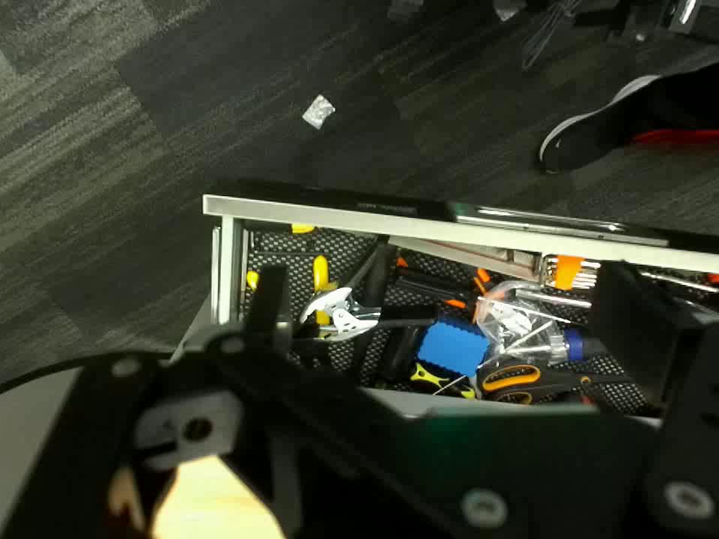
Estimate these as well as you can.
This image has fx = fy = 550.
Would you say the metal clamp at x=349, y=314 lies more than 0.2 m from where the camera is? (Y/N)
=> Y.
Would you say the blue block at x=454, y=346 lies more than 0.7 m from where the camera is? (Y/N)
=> N.
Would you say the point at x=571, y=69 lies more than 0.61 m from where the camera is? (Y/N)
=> Y.
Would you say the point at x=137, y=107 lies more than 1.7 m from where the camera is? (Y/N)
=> N.
